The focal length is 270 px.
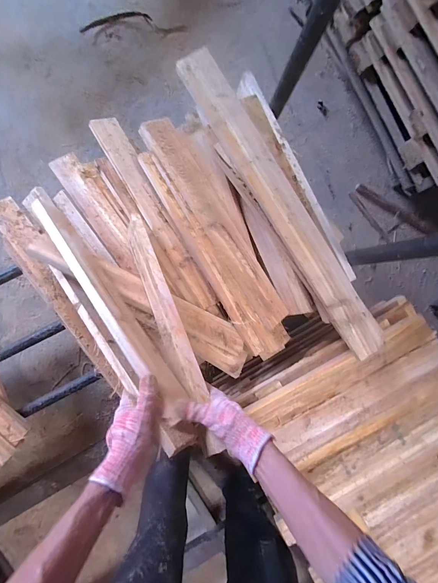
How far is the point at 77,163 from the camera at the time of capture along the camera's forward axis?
0.638 m

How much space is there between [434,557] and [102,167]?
48.44 inches

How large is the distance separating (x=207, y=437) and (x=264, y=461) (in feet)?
0.319

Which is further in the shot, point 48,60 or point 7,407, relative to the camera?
point 48,60

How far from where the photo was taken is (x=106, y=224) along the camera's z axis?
632 millimetres

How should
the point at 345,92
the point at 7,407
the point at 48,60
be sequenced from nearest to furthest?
the point at 7,407, the point at 48,60, the point at 345,92

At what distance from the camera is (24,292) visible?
94.9 cm

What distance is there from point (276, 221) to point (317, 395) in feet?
1.237

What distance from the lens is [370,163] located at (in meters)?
1.079

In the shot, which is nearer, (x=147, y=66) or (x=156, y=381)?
(x=156, y=381)

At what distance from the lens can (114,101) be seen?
95.0cm

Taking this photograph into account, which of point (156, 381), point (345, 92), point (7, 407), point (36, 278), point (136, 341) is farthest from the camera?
point (345, 92)

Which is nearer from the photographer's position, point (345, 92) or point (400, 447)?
point (400, 447)

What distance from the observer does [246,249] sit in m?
0.594

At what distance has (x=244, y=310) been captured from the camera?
60.1cm

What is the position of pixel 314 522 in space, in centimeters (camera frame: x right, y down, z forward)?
(11.2, 27.2, 31.9)

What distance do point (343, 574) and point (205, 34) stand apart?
1442 mm

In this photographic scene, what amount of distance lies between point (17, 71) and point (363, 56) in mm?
1140

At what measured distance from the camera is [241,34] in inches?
38.81

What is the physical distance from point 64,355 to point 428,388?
3.505ft

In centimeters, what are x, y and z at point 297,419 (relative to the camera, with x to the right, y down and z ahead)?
(16.8, 27.4, 58.5)

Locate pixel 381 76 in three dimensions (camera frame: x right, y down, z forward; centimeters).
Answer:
(52.9, -70.1, 91.2)

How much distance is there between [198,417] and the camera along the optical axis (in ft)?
1.322
